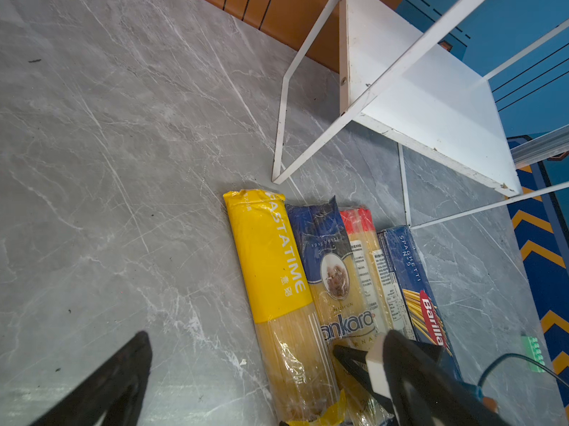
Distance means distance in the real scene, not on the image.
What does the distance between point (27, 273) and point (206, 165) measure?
0.673ft

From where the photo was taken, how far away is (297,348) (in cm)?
27.0

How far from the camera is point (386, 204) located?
1.520 feet

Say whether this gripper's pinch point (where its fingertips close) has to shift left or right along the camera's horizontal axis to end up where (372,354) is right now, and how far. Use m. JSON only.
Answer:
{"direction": "right", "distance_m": 0.071}

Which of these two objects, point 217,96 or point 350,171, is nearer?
point 217,96

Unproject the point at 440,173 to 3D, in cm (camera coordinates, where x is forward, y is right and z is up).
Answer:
(58.4, 36.1, 8.8)

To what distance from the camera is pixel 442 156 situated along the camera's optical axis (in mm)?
274

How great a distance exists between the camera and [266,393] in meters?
0.27

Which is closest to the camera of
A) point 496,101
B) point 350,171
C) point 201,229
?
point 201,229

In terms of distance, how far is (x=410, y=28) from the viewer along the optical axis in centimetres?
33.5

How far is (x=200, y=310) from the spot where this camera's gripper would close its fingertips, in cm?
19.8

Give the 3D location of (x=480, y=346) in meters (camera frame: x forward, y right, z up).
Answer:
(0.470, 0.357, -0.229)

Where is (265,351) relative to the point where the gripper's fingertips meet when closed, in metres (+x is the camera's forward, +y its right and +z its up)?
(0.177, -0.016, -0.098)

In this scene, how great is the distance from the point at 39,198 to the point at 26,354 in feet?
0.43

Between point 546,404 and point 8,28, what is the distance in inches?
40.23

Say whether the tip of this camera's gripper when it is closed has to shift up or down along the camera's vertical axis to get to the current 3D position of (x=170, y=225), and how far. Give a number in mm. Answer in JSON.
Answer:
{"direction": "up", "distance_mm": 35}

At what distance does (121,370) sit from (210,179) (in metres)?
0.26

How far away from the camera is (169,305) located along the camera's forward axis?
0.823 ft

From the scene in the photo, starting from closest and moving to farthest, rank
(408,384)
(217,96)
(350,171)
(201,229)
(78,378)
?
1. (408,384)
2. (78,378)
3. (201,229)
4. (217,96)
5. (350,171)

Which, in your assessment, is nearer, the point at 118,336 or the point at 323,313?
the point at 118,336

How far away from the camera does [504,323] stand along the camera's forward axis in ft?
1.73

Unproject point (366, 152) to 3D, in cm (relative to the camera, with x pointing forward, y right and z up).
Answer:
(48.0, 15.8, 11.2)

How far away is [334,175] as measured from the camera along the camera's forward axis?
420mm

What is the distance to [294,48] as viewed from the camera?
1.621 ft

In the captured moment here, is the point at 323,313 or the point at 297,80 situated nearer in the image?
the point at 323,313

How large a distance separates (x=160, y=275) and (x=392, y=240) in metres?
0.34

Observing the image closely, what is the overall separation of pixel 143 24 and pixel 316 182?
0.34m
